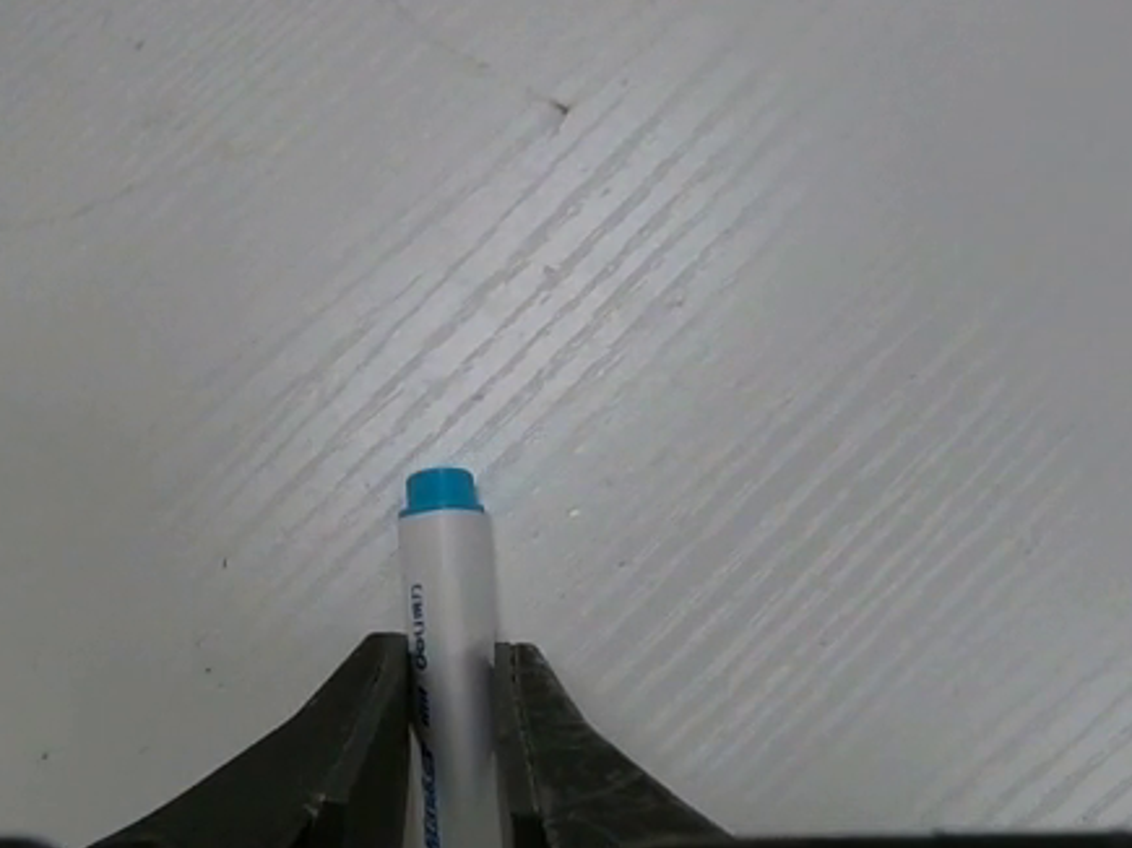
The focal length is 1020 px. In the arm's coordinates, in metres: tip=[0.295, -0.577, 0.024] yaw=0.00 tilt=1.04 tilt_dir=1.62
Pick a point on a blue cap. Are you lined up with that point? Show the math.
Blue cap: pixel (441, 485)
Spot straight below the gripper: (451, 661)
Gap right in the image ≈ -0.001 m
Gap up in the image ≈ 0.026 m
Image right, in the arm's axes = (cos(yaw), sin(yaw)) = (cos(0.00), sin(0.00)) = (1.000, 0.000)
Image up, in the arm's axes = (-sin(yaw), cos(yaw)) = (0.000, 1.000)
Move = gap right × image right + gap up × image up = -0.001 × (1.000, 0.000) + 0.026 × (0.000, 1.000) = (-0.001, 0.026) m
New position = tip + move = (0.295, -0.577) + (-0.001, 0.026) = (0.294, -0.551) m
Length of the move = √((-0.001)² + 0.026²) = 0.026 m
Lined up (within 0.02 m)? 0.026 ≥ 0.02, so no
